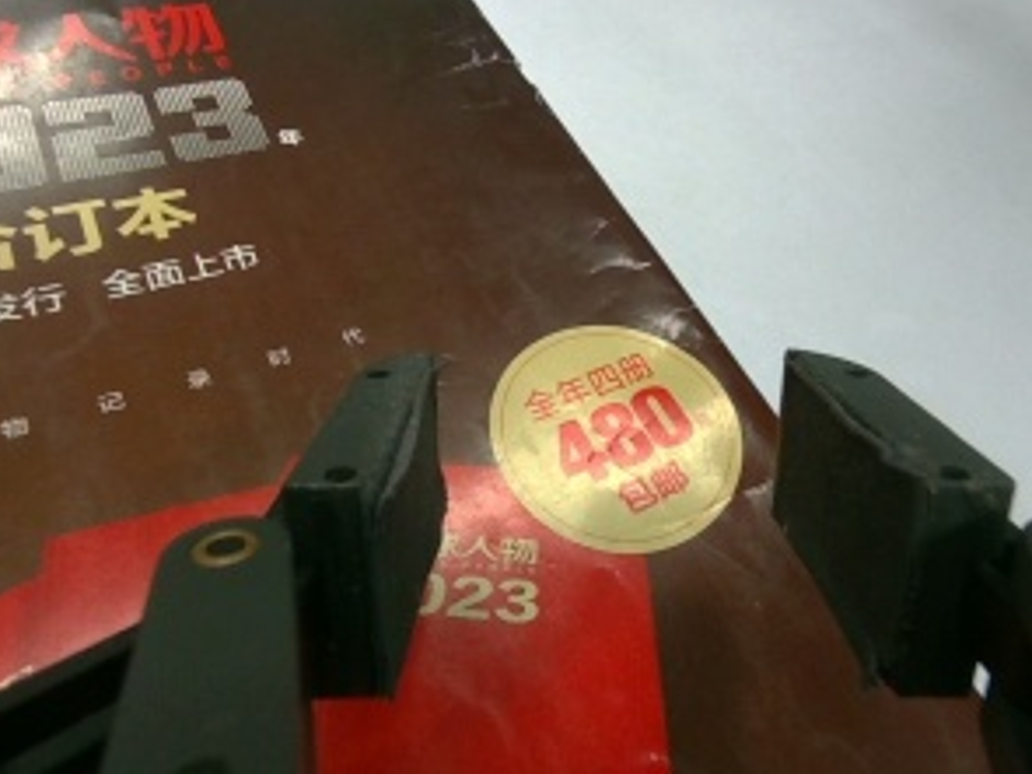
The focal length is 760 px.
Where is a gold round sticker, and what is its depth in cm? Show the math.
Location: (617, 450)
Opposite edges: (491, 439), (739, 439)
Apparent size = 739 − 491 = 248 px
Real size ≈ 4.4 cm
Depth = focal length × real size ÷ apparent size = 760 × 4.4 ÷ 248 = 13.5 cm
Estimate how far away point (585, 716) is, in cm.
10.5
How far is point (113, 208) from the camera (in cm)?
13.7
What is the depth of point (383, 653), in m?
0.07
